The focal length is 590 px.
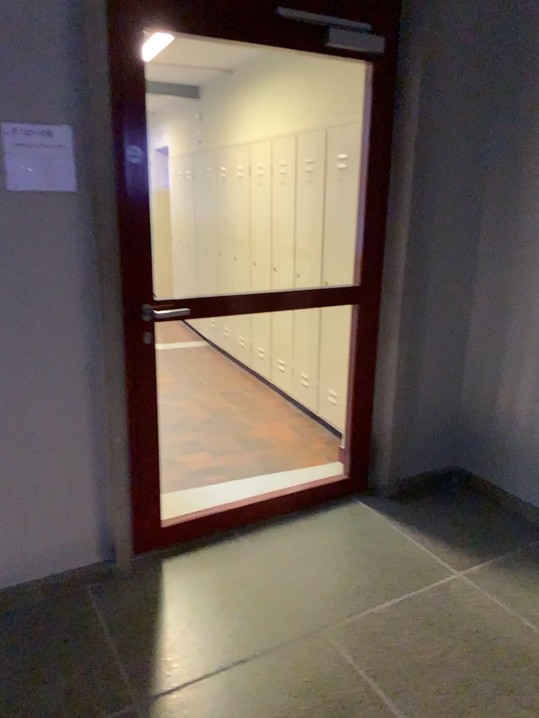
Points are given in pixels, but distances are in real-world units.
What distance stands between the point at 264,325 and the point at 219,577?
2596 millimetres

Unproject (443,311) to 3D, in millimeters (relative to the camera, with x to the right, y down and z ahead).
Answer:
(882, -201, 2994)

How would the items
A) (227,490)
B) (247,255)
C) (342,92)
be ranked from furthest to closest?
(247,255), (342,92), (227,490)

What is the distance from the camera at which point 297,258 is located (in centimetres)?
399

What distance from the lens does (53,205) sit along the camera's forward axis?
199 centimetres

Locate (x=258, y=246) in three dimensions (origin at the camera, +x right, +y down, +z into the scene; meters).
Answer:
(-0.08, -0.81, 4.61)

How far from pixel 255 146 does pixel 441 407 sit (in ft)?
8.09

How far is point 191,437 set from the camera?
3730 millimetres

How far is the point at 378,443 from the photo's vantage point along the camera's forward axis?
3006 millimetres

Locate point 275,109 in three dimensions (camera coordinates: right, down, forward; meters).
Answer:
(0.05, -1.67, 4.10)

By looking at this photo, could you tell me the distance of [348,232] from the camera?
11.2 ft

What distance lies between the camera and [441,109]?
271 cm

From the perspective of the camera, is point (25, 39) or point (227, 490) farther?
point (227, 490)

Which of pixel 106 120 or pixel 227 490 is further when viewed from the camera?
pixel 227 490

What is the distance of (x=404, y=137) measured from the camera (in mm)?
2611

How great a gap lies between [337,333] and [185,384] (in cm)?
160

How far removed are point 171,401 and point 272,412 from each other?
763 millimetres

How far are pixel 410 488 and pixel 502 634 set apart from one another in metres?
1.05

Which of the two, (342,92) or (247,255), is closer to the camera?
(342,92)

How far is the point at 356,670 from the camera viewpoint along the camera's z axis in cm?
194

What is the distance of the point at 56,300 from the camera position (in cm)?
207

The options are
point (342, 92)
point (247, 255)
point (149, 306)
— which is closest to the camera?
point (149, 306)

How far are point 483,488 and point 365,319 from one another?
1103 millimetres
